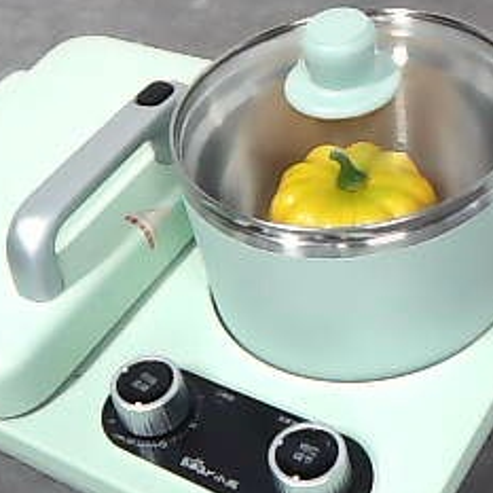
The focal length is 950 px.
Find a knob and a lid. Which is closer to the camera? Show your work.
Knob: pixel (307, 458), depth ≈ 39.4 cm
Lid: pixel (415, 83), depth ≈ 43.6 cm
Comparison: 39.4 < 43.6
Closer: knob
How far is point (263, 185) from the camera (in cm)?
45.9
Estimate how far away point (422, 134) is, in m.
0.448
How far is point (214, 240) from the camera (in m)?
0.407
